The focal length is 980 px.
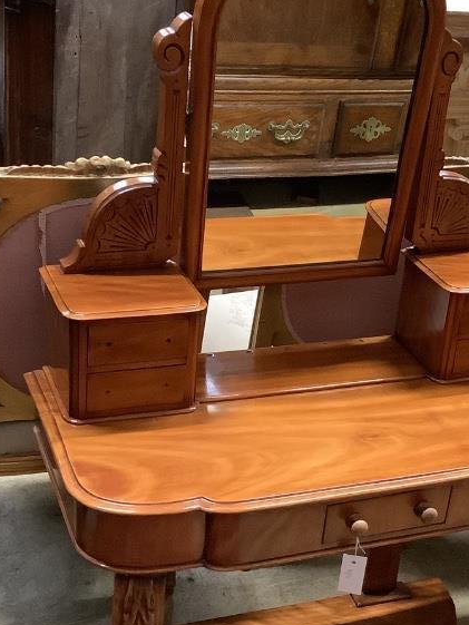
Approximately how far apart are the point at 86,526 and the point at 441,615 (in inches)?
46.4

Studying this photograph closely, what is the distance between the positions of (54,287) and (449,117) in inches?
73.1

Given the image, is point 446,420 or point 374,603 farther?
point 374,603

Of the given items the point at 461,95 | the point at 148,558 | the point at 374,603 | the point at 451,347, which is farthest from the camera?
the point at 461,95

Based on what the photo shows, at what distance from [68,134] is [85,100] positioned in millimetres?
113

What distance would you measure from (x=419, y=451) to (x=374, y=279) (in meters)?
0.61

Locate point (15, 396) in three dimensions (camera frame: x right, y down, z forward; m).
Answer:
(-0.44, 0.17, 2.03)

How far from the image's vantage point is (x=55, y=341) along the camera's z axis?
67.0 inches

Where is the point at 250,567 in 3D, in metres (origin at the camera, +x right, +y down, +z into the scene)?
(0.02, 0.41, 1.54)

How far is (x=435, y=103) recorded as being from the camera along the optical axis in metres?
1.67

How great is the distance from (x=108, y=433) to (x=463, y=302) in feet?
2.15

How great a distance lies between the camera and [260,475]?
151 centimetres

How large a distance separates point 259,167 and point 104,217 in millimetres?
850

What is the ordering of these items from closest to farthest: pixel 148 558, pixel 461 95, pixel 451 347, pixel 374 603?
pixel 148 558 < pixel 451 347 < pixel 374 603 < pixel 461 95

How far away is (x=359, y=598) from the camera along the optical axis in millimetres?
2324

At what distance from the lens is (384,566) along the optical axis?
2.31 metres

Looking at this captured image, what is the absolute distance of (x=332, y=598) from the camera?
2333mm

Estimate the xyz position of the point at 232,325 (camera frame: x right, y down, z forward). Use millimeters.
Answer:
(-5, 33, 2343)

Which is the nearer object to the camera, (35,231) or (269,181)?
(35,231)

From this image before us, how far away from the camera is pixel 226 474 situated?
150cm

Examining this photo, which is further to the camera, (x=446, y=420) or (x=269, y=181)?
(x=269, y=181)

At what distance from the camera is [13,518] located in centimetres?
261

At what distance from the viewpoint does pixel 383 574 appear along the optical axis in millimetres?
2312
